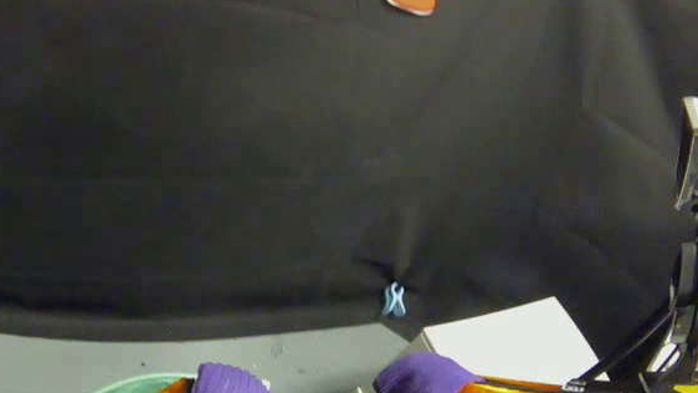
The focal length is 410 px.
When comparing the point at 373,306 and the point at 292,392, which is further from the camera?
the point at 373,306

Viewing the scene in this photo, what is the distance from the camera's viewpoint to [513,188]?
1116 mm

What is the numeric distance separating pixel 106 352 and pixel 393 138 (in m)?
0.997

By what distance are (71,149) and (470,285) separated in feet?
4.434

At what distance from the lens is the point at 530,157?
1.062m

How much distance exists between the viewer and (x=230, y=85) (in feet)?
2.043

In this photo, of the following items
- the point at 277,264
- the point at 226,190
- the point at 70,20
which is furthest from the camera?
the point at 277,264

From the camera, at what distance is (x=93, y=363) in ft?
2.749

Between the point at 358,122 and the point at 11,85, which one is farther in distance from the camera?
the point at 358,122

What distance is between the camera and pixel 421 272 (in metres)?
1.266

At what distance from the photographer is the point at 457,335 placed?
28.31 inches

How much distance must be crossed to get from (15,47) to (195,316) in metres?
0.945

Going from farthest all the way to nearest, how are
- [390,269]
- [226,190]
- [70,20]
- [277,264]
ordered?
[390,269], [277,264], [226,190], [70,20]

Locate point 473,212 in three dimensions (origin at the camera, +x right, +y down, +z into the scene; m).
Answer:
(0.371, 0.048, 1.123)

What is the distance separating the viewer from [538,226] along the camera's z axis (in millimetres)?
1295

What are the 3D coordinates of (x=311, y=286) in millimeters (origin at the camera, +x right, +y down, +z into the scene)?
(-101, 297, 1138)

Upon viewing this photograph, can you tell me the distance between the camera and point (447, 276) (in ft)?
4.352

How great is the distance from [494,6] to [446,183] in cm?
49.7

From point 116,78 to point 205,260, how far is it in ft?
1.769

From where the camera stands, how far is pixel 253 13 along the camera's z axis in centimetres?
55.1

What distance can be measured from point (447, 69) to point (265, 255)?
0.649m

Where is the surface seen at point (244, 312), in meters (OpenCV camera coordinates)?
(-0.300, 0.403, 1.128)

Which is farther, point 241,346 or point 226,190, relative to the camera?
point 241,346
